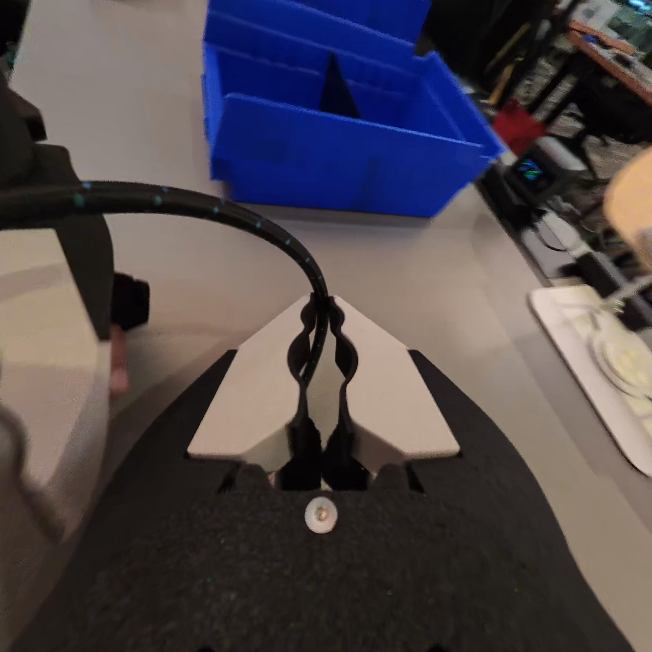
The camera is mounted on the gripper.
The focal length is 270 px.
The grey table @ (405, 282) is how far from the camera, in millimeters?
306 millimeters
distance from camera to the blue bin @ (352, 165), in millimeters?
269 millimeters
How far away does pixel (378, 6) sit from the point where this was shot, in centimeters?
53.1 centimeters
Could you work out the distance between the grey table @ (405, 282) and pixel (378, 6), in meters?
0.615 meters
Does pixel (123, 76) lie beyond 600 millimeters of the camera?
No
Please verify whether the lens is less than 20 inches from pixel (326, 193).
Yes
